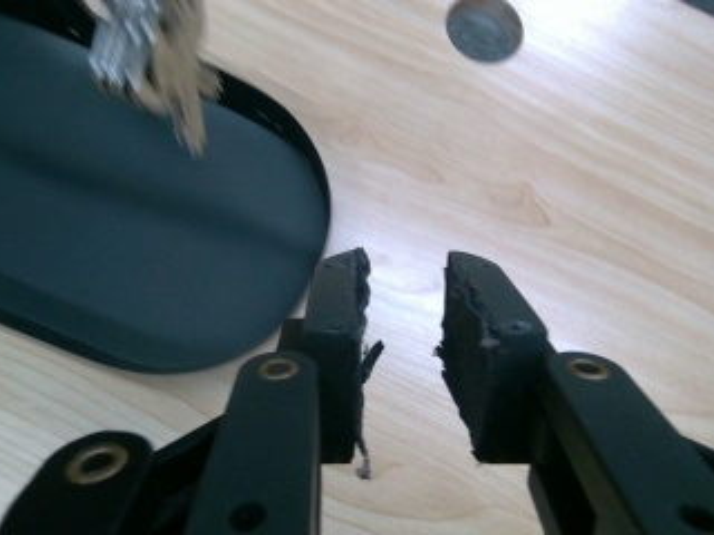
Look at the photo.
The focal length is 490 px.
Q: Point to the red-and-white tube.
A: Red-and-white tube not visible.
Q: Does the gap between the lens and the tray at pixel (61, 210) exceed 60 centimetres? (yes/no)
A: No.
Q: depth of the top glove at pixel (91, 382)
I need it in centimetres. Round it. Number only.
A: Can't see any top glove.
